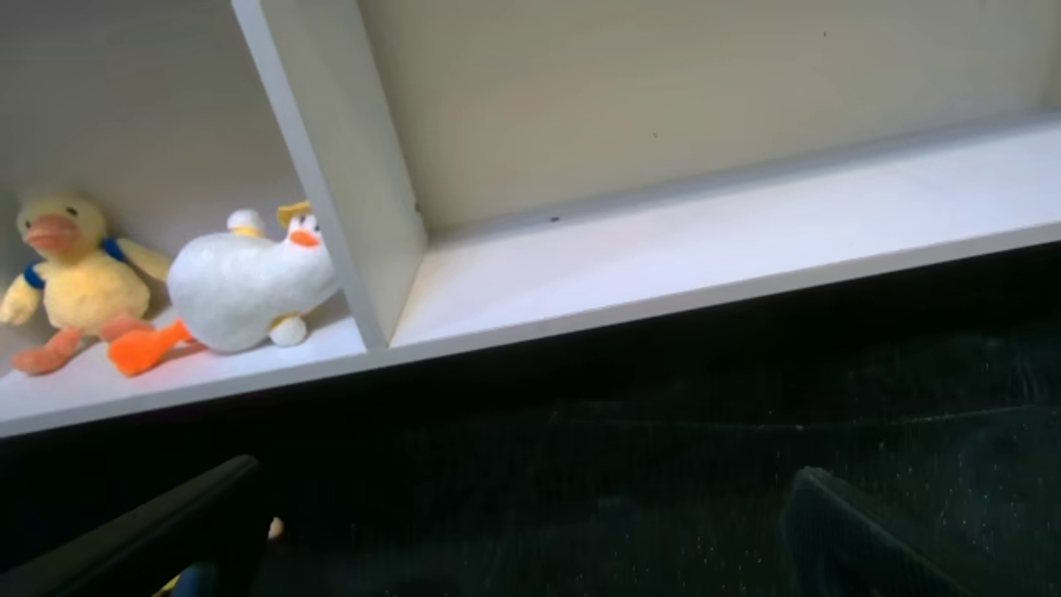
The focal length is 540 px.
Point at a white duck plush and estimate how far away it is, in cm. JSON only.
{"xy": [249, 282], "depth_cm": 33.3}
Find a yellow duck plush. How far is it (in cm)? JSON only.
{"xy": [93, 291], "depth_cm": 40.4}
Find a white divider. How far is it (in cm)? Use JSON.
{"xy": [307, 38], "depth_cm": 28.7}
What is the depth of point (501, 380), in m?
0.417
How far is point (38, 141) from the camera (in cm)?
42.3
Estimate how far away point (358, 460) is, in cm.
37.7
